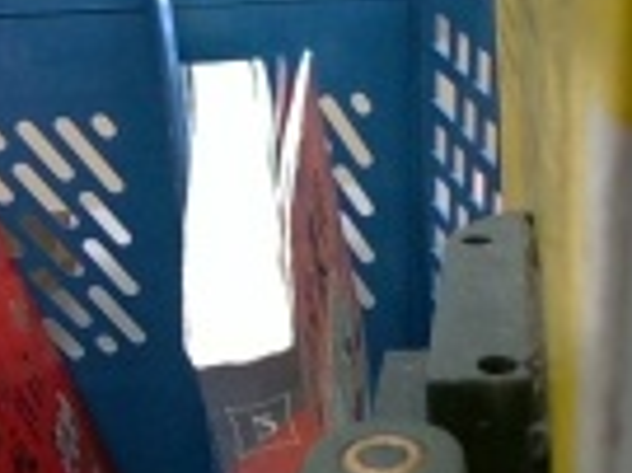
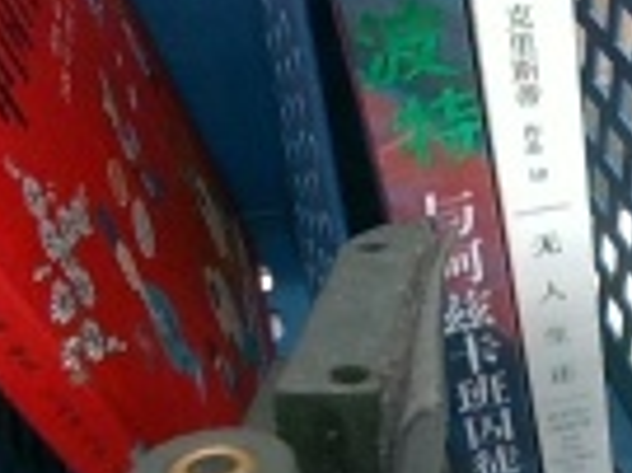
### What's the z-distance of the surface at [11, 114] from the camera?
It's 7.0 inches away.

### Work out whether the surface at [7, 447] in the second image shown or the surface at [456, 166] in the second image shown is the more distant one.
The surface at [7, 447] in the second image shown is deeper.

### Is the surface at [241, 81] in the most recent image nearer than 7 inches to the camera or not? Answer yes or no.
no

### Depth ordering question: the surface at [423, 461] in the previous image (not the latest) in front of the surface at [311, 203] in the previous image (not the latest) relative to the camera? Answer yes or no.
yes

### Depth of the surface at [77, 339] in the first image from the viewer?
Roughly 14.4 inches.

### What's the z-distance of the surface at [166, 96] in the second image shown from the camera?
12.1 inches.

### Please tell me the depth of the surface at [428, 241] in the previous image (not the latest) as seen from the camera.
Approximately 14.3 inches.

